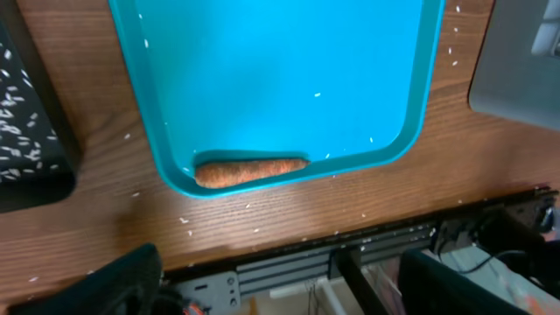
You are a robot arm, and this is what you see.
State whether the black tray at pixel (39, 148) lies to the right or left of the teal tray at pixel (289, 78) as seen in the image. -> Left
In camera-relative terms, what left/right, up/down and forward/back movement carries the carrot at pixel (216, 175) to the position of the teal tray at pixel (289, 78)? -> 0.073 m to the right, 0.098 m up and 0.002 m forward
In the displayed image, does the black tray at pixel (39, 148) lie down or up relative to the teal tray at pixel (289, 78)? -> Down
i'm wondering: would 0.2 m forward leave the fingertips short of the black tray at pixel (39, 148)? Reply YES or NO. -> NO
